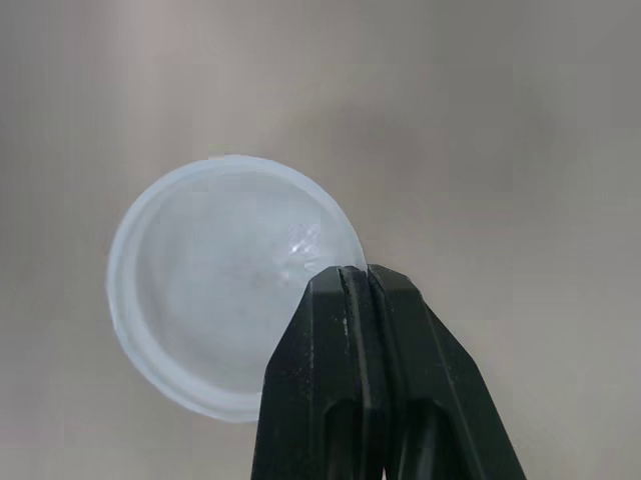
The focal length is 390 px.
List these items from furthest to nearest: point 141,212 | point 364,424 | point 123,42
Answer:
point 123,42, point 141,212, point 364,424

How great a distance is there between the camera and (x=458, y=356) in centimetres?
6.3

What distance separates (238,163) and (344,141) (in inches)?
1.59

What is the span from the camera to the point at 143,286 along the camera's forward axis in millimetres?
106

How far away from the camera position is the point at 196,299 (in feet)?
0.368

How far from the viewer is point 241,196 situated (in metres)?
0.111

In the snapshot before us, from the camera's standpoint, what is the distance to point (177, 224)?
11.0 cm

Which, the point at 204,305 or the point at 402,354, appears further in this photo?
the point at 204,305

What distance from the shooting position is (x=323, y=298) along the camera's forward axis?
0.242ft

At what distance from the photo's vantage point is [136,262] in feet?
0.345

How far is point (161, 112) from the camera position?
0.135 meters

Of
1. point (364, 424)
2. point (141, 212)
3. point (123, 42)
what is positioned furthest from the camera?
point (123, 42)

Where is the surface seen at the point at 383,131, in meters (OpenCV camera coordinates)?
(0.021, -0.037, 0.133)

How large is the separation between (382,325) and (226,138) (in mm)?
91

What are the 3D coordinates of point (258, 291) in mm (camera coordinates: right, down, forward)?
(-18, 15, 116)

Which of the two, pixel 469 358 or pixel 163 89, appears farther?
pixel 163 89

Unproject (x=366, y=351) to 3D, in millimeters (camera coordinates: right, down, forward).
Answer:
(7, 18, 64)

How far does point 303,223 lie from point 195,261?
3.3cm

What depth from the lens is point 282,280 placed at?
0.116m

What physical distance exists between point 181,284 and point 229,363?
26mm

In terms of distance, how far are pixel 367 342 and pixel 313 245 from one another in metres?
0.052

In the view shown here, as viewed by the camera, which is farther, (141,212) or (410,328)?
(141,212)

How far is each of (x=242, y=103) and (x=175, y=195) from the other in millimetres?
45
